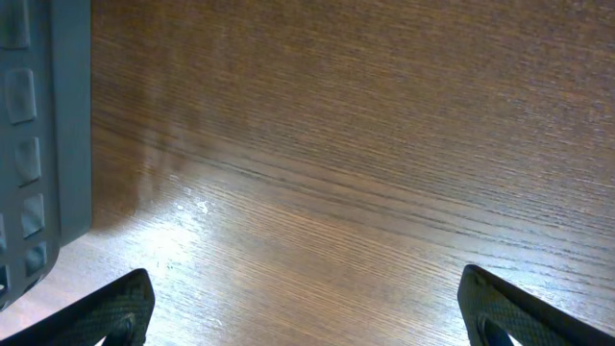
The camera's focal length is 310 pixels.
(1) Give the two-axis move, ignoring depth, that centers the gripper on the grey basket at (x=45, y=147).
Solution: Left: 14.9 cm / up: 0.8 cm
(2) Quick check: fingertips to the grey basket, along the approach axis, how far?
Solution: 9.3 cm
